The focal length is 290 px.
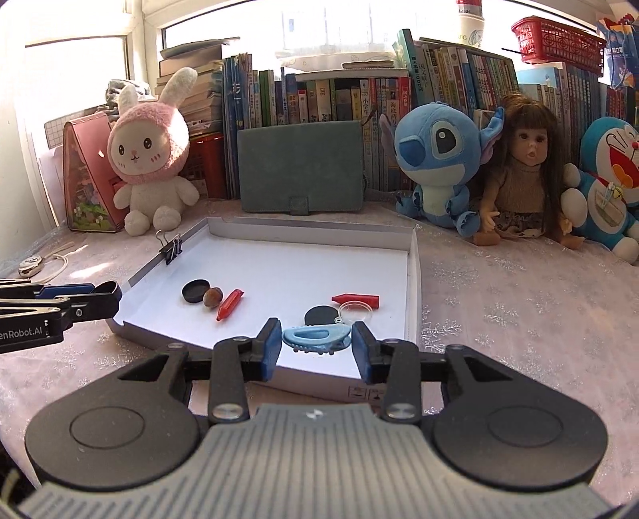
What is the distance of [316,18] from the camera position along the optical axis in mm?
616

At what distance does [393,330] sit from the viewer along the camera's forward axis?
10.00 inches

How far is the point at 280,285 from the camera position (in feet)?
1.06

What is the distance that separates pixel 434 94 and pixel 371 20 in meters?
0.32

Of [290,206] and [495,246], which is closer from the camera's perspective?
[495,246]

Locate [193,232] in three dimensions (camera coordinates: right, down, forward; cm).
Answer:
(-17.4, -3.0, 39.8)

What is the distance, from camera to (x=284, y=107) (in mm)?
511

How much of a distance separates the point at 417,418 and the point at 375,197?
0.50 m

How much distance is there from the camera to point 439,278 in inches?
12.57

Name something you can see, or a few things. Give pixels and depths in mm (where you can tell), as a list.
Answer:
- clear lid (357, 310)
- black disc (195, 291): 312 mm
- blue clip (316, 337): 127 mm
- black binder clip (171, 248): 349 mm
- red crayon (230, 305): 285 mm

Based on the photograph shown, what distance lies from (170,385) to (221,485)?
3.6 cm

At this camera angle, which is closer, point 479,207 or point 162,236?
point 479,207

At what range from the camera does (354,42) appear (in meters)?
0.60

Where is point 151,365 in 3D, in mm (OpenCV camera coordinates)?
(-49, 33, 75)

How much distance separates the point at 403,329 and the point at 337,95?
1.457 feet

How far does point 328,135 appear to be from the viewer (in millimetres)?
454

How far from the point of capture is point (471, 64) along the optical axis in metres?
0.42

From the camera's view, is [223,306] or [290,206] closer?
[223,306]
